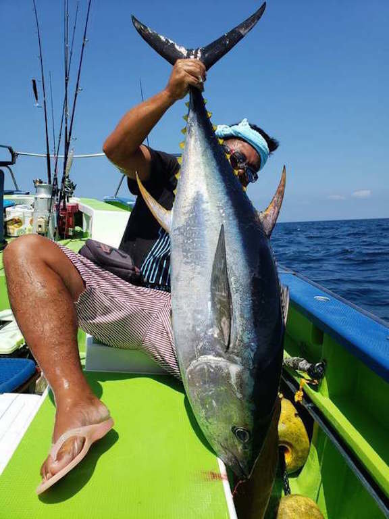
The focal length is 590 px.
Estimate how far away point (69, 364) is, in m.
1.417
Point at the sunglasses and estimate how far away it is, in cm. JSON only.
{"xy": [241, 163], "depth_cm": 186.0}
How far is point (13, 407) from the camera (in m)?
1.595
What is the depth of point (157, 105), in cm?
154.1
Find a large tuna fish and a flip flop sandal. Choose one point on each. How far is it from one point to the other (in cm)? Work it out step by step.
Large tuna fish: at (221, 281), depth ≈ 133.5 cm
Flip flop sandal: at (89, 440), depth ≈ 131.6 cm
Offset across the image ≈ 46.5 cm
Depth offset = 133.5 − 131.6 = 1.9 cm
Total distance = √(offset across the image² + depth offset²) = √(46.5² + 1.9²) = 46.5 cm
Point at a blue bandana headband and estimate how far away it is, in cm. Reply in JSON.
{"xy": [246, 136], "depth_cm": 185.6}
